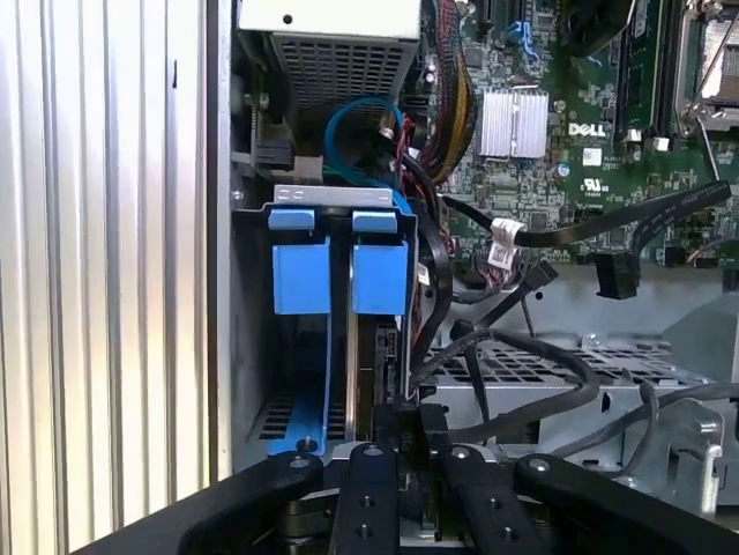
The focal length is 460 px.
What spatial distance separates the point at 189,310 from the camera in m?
0.321

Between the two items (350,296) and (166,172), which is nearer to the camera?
(350,296)

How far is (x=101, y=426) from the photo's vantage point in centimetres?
32.3

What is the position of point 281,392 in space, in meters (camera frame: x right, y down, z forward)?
(-0.054, 0.067, 0.279)

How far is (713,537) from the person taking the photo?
0.082 metres

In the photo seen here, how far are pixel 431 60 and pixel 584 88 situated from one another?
0.108 meters

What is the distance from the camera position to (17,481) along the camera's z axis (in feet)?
1.055

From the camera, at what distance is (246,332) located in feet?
0.652

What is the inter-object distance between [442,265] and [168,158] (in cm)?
21.4

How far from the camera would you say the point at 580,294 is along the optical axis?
0.333 meters

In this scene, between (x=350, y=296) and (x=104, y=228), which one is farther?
(x=104, y=228)

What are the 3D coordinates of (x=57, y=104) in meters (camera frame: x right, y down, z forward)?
(-0.209, -0.118, 0.301)

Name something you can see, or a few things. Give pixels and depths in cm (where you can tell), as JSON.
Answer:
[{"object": "disk", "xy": [382, 278], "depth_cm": 17.3}, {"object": "perforated metal cage", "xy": [555, 371]}]

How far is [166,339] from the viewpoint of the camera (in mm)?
321

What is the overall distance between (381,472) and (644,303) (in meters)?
0.307

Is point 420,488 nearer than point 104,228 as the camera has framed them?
Yes

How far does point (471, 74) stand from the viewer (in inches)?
11.78

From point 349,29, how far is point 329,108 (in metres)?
0.083
